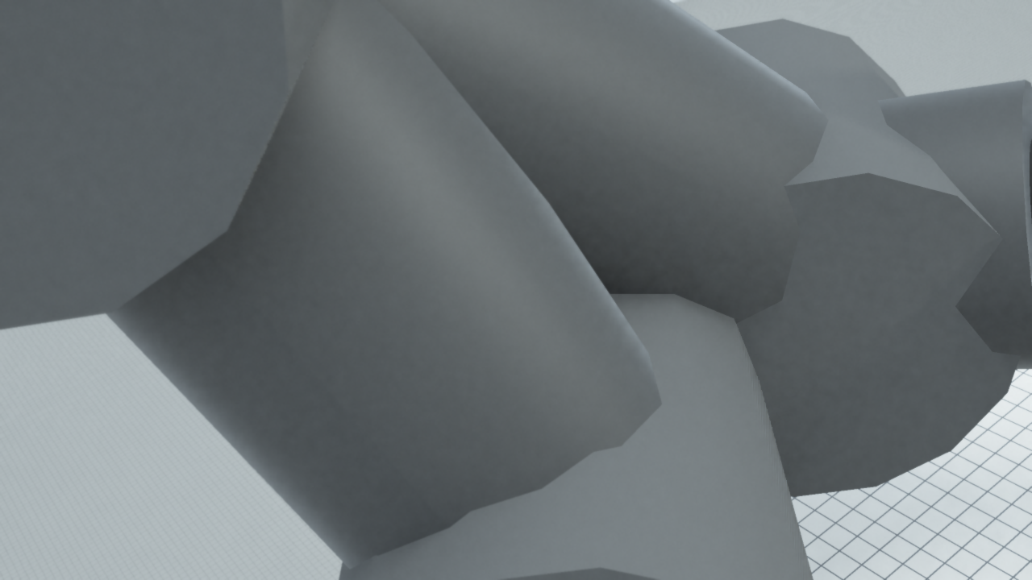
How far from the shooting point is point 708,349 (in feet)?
0.85

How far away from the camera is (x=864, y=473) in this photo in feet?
1.04

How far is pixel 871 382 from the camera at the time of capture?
0.30 metres

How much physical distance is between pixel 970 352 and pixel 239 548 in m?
1.28

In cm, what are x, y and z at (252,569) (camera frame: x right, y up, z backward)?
(-33.1, -35.2, -140.3)

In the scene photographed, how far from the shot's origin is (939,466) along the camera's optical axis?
42.1 cm

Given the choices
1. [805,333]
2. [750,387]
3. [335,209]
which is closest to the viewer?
[335,209]

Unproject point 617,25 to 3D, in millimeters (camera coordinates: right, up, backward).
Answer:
(21, 54, -227)

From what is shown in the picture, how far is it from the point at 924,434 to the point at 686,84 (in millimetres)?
133

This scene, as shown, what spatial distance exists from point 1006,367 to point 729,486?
0.12 m

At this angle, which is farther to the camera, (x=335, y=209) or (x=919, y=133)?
(x=919, y=133)

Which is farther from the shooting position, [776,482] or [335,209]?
[776,482]

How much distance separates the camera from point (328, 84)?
0.569 ft

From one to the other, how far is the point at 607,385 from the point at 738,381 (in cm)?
5.6

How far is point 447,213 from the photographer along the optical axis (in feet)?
0.62

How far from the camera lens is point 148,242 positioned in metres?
0.15

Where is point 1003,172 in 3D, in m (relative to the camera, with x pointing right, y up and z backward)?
(0.121, 0.029, -0.277)

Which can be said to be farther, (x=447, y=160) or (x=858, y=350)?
(x=858, y=350)

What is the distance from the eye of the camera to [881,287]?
28.4 cm

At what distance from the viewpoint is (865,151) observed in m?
0.28

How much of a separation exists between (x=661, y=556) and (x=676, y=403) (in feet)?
0.15

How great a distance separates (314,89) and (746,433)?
123 mm

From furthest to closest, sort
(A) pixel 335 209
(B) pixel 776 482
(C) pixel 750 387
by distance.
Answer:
(C) pixel 750 387 > (B) pixel 776 482 > (A) pixel 335 209
